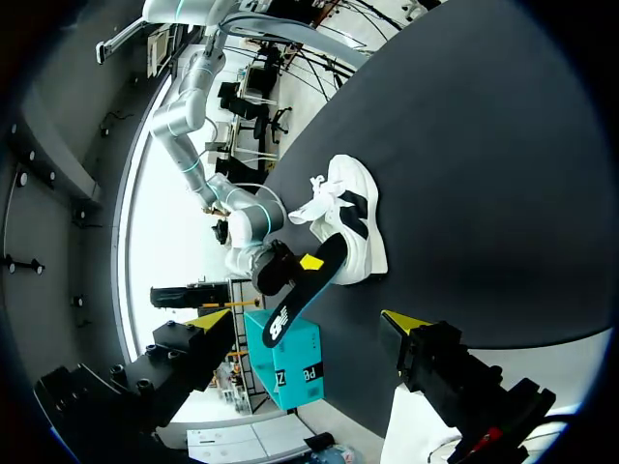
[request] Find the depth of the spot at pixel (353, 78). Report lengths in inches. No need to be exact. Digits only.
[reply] 17
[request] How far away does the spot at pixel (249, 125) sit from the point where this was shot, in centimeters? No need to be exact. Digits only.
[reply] 338
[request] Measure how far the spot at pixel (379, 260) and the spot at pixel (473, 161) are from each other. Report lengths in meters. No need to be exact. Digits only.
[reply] 0.25
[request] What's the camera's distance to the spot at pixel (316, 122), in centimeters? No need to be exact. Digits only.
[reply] 62
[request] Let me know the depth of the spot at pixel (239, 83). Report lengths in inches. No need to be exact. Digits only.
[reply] 141
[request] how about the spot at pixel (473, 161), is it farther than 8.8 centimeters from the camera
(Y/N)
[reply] Y
